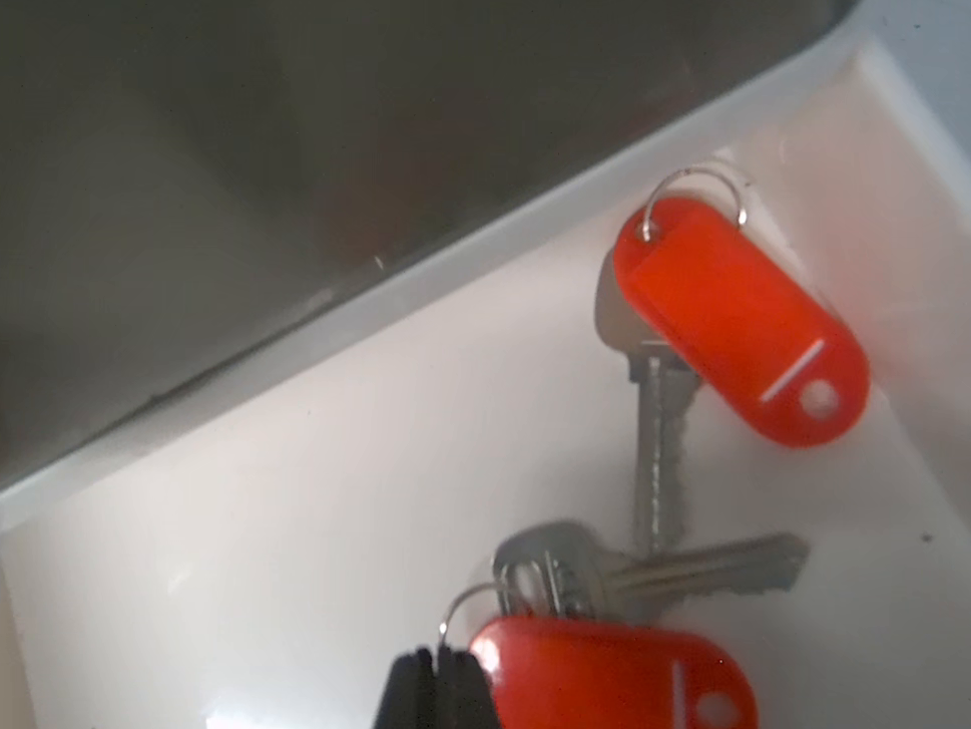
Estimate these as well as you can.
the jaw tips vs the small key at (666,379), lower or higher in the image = lower
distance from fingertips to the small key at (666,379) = 7.3 centimeters
